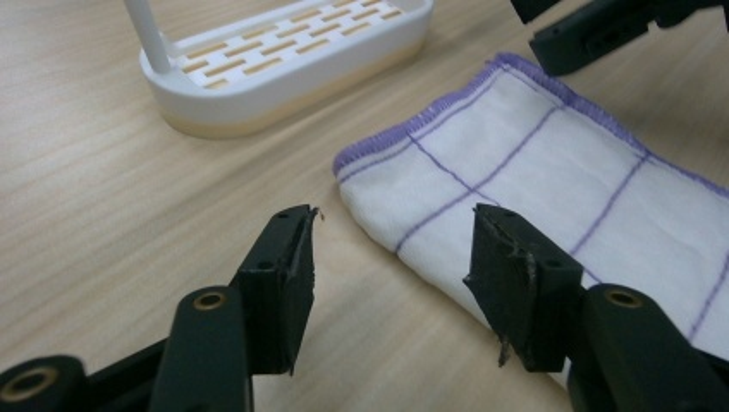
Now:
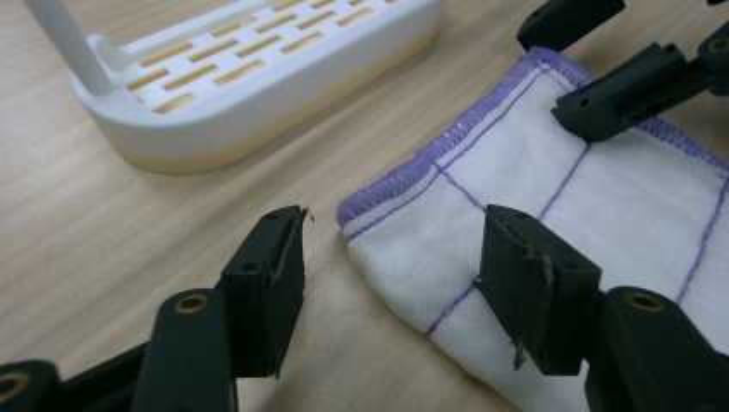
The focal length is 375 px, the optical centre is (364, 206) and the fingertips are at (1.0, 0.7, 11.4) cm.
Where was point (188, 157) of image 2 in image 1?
[221, 123]
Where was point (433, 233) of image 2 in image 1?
[405, 184]
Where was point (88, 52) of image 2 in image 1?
[158, 39]
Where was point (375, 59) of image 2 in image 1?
[370, 61]
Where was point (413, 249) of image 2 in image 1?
[389, 194]
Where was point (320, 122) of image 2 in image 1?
[323, 107]
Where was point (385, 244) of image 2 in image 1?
[368, 187]
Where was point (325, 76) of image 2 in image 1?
[329, 71]
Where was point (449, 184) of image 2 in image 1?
[419, 150]
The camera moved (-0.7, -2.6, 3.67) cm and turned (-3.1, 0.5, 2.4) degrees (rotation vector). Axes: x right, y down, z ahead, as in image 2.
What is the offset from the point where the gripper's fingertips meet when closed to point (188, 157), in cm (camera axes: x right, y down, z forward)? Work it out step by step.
Same point in image 1: (221, 123)
Lens distortion: small
Without the rotation = (221, 123) rotated by (3.1, -0.5, -2.4) degrees = (211, 107)
Shift in y = 107 - 157 = -50 px
Pixels from centre = 107 - 206 = -99 px
Depth = (focal length * move down - pixels from centre * move ahead) / shift = (375 * (-2.6) - (-99) * 3.67) / (-50) = (-975 - (-363.33)) / (-50) = -611.67 / (-50) = 12.2 cm
Right of the camera = (x - centre x) * depth / focal length = (188 - 364) * 12.2 / 375 = -5.7 cm
Down from the camera = (y - centre y) * depth / focal length = (157 - 206) * 12.2 / 375 = -1.6 cm
Offset = (right, down, depth) - fingertips = (-5.7, -1.6, 12.2) - (1.0, 0.7, 11.4) = (-6.7, -2.3, 0.8) cm
Between the fingers? no
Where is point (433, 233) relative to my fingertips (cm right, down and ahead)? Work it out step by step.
Same point in image 1: (405, 184)
Lens distortion: small
Without the rotation = (405, 184) rotated by (3.1, -0.5, -2.4) degrees = (400, 162)
Shift in y = 162 - 233 = -71 px
Pixels from centre = 162 - 206 = -44 px
Depth = (focal length * move down - pixels from centre * move ahead) / shift = (375 * (-2.6) - (-44) * 3.67) / (-71) = (-975 - (-161.48)) / (-71) = -813.52 / (-71) = 11.5 cm
Right of the camera = (x - centre x) * depth / focal length = (433 - 364) * 11.5 / 375 = 2.1 cm
Down from the camera = (y - centre y) * depth / focal length = (233 - 206) * 11.5 / 375 = 0.8 cm
Offset = (right, down, depth) - fingertips = (2.1, 0.8, 11.5) - (1.0, 0.7, 11.4) = (1.1, 0.1, 0.1) cm
Between the fingers? yes
